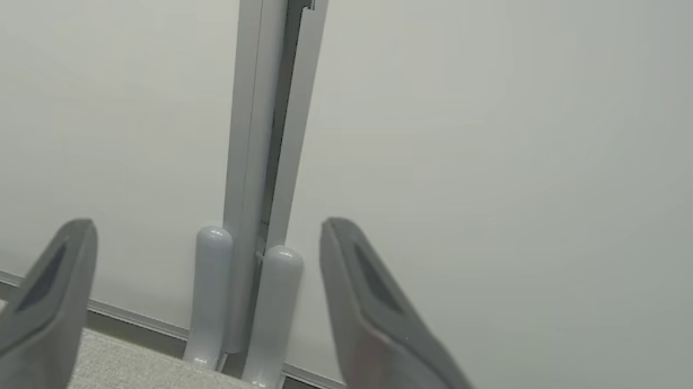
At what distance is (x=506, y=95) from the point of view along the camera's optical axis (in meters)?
0.454

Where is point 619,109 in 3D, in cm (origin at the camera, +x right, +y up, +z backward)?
(18.4, 5.9, -44.5)

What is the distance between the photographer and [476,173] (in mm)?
488

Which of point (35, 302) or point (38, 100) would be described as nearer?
point (35, 302)

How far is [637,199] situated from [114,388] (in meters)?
0.400

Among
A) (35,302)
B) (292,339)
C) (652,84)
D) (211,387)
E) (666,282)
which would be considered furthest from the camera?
(292,339)

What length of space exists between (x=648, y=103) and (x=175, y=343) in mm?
508

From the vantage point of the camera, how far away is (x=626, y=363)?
21.60 inches

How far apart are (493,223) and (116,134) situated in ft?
1.165

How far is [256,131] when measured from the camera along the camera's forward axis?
1.659 feet

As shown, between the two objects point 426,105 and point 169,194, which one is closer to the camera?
point 426,105

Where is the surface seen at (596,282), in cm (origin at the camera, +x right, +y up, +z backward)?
(19.5, -7.1, -51.5)

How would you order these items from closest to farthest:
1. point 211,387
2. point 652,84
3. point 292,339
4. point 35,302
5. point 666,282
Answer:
point 35,302 → point 211,387 → point 652,84 → point 666,282 → point 292,339

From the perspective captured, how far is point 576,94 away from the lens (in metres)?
0.445

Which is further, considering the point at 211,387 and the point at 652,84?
the point at 652,84

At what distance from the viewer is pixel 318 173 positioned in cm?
51.4

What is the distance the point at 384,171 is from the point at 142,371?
29.5cm

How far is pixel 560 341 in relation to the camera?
55.1 centimetres

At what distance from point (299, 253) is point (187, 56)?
0.721 feet

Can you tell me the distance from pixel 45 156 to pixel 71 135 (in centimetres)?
5.0

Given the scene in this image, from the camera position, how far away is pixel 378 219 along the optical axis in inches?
20.65

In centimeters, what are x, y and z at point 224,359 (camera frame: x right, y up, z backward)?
(-13.5, -18.6, -61.6)

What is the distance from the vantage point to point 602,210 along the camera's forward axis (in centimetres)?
48.5
